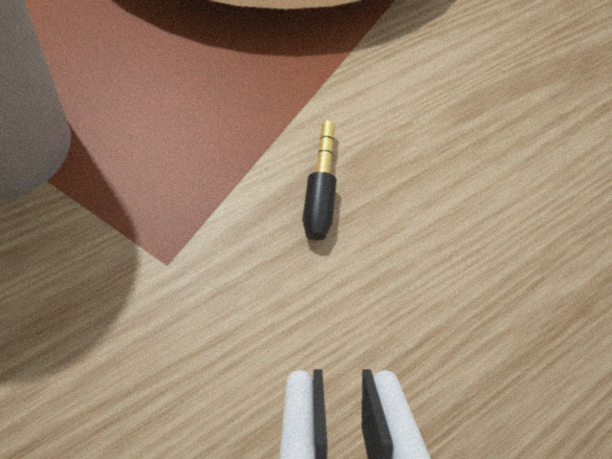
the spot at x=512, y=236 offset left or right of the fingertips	right by 8.4 centimeters
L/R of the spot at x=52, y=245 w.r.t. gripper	left
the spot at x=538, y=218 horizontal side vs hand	right
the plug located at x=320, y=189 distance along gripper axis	9.4 centimeters
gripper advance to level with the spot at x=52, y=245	8.3 centimeters
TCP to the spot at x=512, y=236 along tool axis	10.6 centimeters
